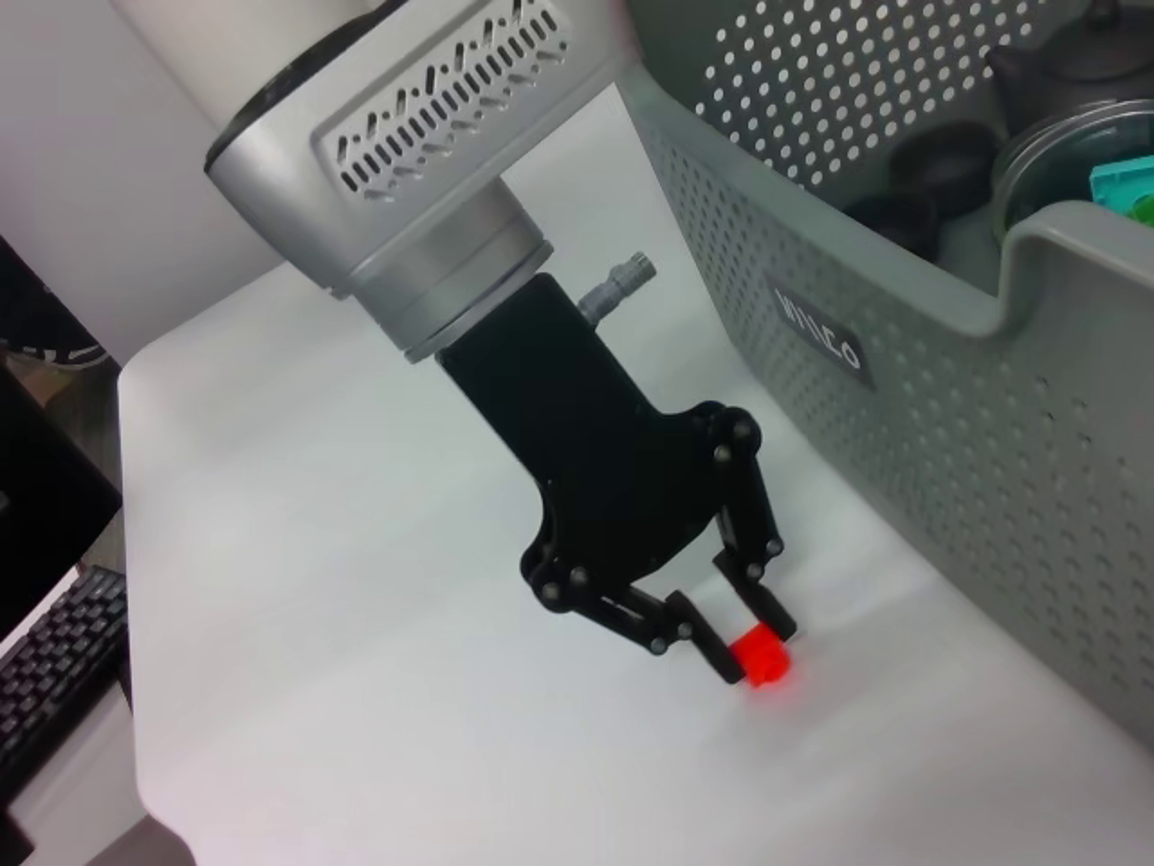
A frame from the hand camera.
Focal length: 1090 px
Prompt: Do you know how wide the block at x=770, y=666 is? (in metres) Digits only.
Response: 0.015

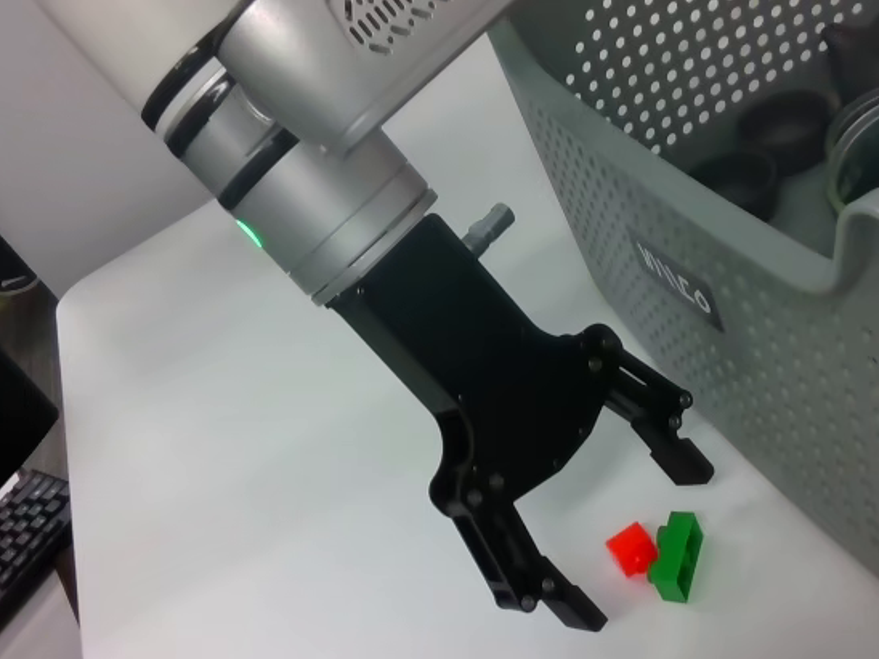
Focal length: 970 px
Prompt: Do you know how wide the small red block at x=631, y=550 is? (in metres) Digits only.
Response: 0.016

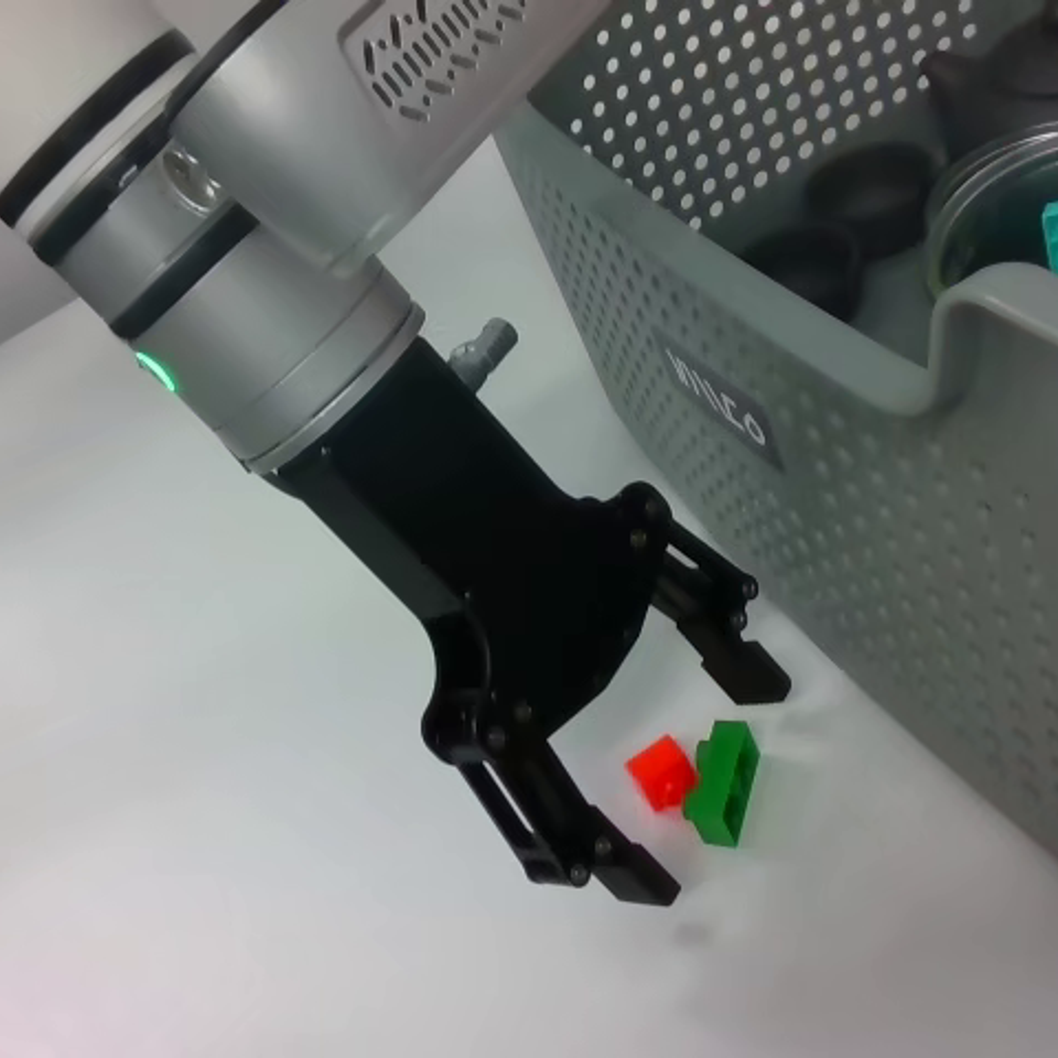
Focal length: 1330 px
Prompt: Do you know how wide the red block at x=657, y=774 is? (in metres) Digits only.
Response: 0.017

